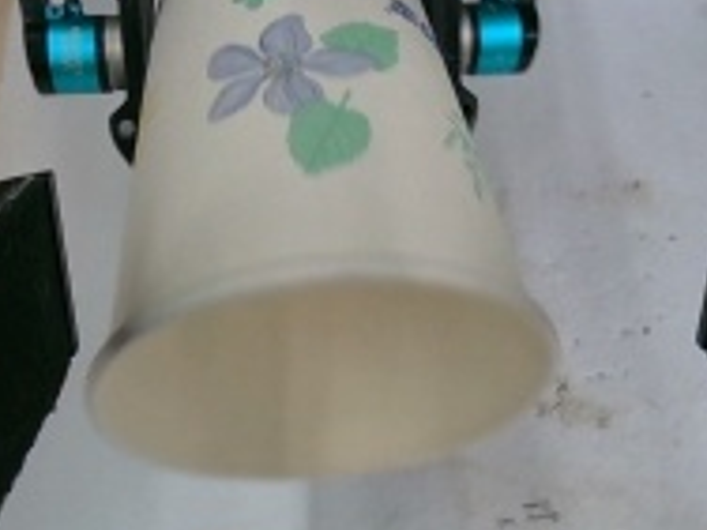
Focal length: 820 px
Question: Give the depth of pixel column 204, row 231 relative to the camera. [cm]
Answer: approximately 10.5 cm

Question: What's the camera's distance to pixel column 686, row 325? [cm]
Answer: approximately 24.1 cm

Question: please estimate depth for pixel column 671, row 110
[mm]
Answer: approximately 275 mm

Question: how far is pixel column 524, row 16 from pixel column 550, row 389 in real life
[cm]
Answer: approximately 10.9 cm

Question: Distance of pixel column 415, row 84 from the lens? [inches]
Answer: approximately 4.8 in

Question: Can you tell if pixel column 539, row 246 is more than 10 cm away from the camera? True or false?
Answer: true

